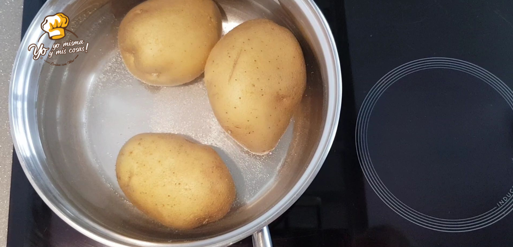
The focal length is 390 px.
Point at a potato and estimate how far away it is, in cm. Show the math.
Location: (256, 83)
Endpoints: (252, 151), (260, 19)
Size in pixels = sqrt((260 - 252)^2 + (151 - 19)^2) = 132 px
Actual size ≈ 10.3 cm
Distance = focal length * actual size / size in pixels = 390 * 10.3 / 132 = 30.4 cm
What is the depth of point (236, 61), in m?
0.29
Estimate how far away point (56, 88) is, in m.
0.37
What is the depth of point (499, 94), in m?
0.33
